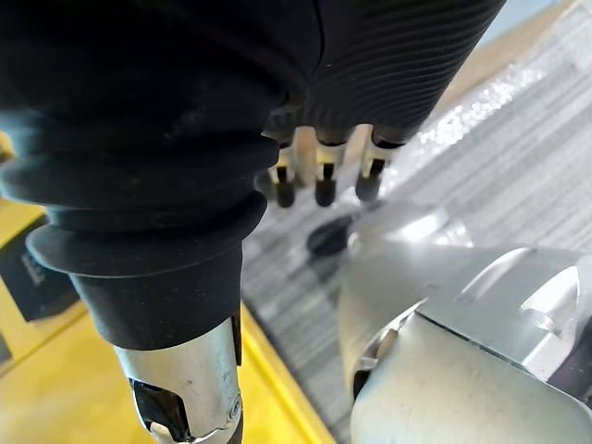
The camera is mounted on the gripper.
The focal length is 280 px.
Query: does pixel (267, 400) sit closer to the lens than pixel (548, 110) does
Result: Yes.
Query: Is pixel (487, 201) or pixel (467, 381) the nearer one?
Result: Looks like pixel (467, 381).
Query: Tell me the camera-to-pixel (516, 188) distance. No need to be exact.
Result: I'd estimate 22 inches.
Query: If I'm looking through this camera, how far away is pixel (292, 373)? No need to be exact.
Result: It's roughly 23 inches from the lens.
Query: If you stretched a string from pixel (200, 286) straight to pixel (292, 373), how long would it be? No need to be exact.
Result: They're about 23 inches apart.
